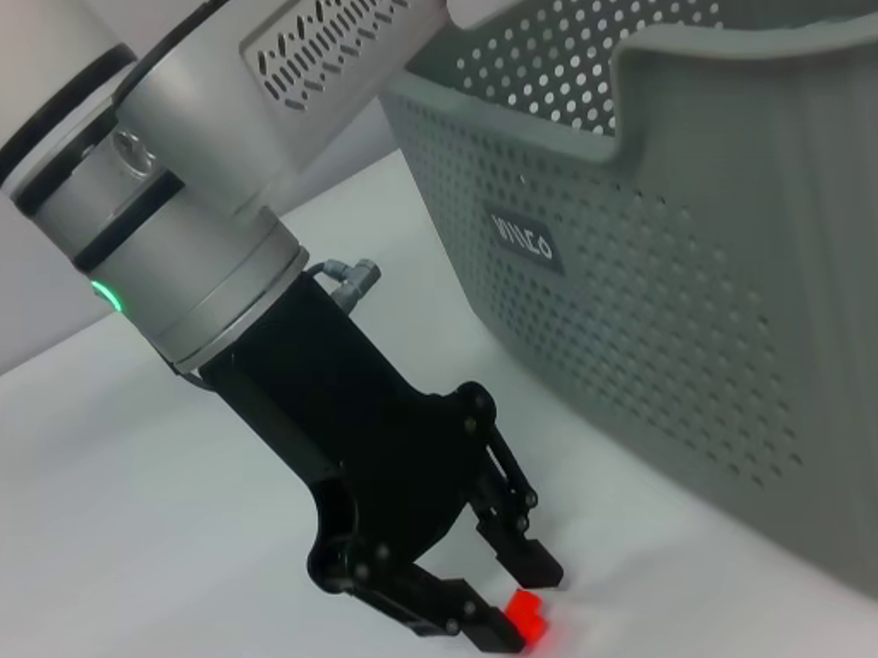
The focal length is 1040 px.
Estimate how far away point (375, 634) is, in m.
0.412
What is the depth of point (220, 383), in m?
0.307
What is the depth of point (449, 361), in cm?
54.3
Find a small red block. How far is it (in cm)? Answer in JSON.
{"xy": [528, 619], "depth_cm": 37.1}
